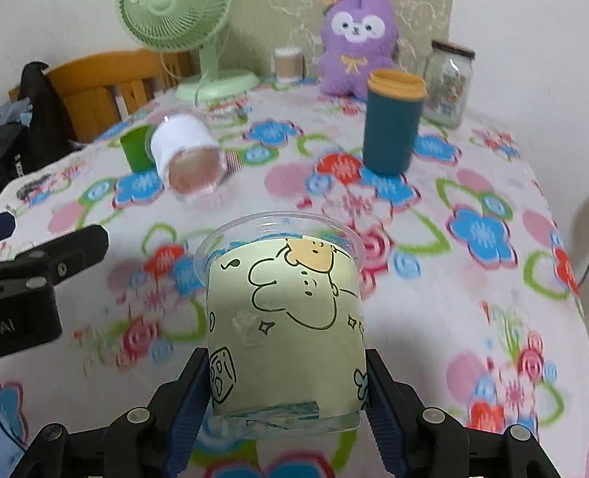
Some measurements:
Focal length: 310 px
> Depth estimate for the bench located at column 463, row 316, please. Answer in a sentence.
The depth of the bench located at column 463, row 316 is 19.7 centimetres.
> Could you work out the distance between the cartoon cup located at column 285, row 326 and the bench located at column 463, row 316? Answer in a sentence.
The estimated distance from the bench located at column 463, row 316 to the cartoon cup located at column 285, row 326 is 17.0 centimetres.
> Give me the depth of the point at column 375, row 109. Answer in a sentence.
The camera sees the point at column 375, row 109 at a depth of 27.9 centimetres.
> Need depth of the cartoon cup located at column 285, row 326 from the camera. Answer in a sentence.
The cartoon cup located at column 285, row 326 lies at roughly 8.8 centimetres from the camera.
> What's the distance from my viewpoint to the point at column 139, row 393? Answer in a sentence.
The distance between the lens and the point at column 139, row 393 is 15.9 centimetres.
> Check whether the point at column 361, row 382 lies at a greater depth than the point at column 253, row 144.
No
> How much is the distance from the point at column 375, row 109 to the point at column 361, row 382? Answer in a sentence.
Measured point to point, the point at column 375, row 109 and the point at column 361, row 382 are 26.3 centimetres apart.
